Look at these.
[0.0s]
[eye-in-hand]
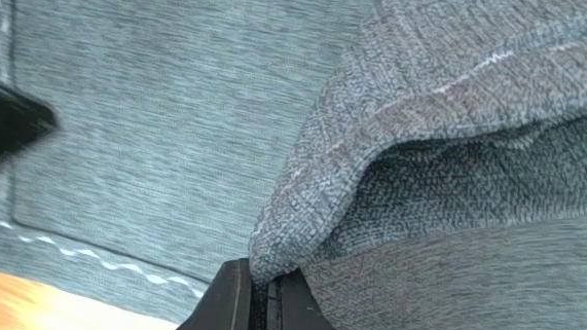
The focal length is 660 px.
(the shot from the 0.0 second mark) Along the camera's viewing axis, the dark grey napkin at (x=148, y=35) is 27.5 cm out.
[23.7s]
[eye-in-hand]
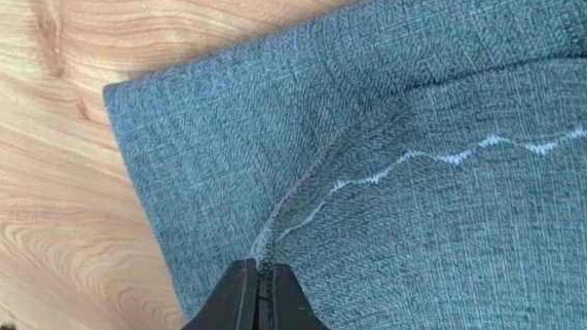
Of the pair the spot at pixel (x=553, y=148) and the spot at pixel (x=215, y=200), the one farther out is the spot at pixel (x=215, y=200).
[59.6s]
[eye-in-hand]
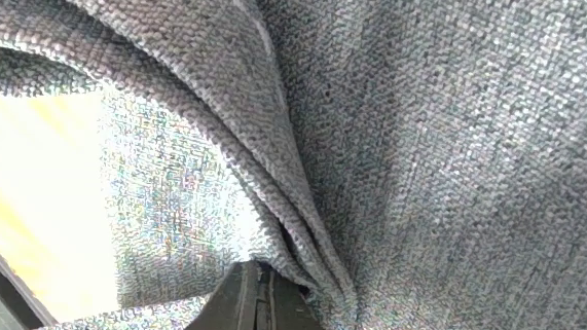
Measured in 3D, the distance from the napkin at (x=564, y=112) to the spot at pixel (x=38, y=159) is 18.7 cm.
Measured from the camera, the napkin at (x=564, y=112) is 9.7 cm away.
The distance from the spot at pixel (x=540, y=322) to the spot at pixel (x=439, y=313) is 2.1 cm.
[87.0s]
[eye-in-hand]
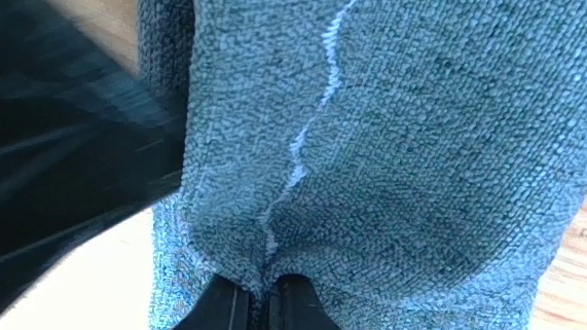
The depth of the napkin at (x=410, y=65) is 11.0 cm.
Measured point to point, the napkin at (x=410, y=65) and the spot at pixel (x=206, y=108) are 3.4 cm apart.
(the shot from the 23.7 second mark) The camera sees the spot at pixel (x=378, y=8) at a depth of 18.2 cm.
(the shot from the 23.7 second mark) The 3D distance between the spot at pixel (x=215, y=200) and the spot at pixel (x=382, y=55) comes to 8.4 cm.
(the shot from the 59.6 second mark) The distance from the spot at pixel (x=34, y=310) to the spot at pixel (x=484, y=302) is 26.5 cm.
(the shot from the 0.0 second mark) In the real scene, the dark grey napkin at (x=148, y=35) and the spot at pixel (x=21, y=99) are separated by 6.3 cm, point to point.
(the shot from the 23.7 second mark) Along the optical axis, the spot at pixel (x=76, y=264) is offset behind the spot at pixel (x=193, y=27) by 9.3 cm.
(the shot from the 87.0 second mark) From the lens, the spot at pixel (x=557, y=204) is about 11.6 cm away.
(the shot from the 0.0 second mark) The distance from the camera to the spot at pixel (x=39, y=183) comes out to 31.0 cm.
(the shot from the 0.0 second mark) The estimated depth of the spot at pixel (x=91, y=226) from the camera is 30.9 cm.
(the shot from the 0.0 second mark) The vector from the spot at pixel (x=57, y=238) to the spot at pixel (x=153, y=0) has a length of 12.6 cm.
